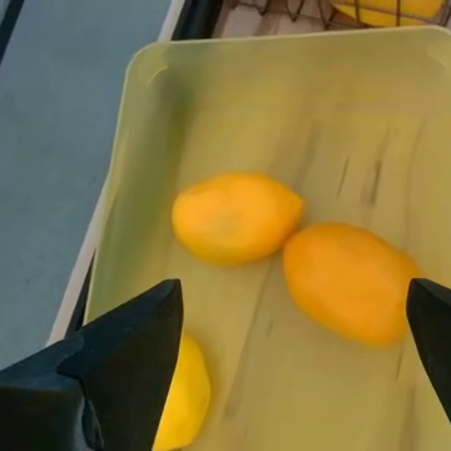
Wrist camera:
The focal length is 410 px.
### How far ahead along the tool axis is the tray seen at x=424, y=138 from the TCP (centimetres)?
About 16.4 cm along the axis.

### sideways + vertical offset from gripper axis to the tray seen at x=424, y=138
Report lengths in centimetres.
Go 9.4 cm to the right and 2.2 cm up.

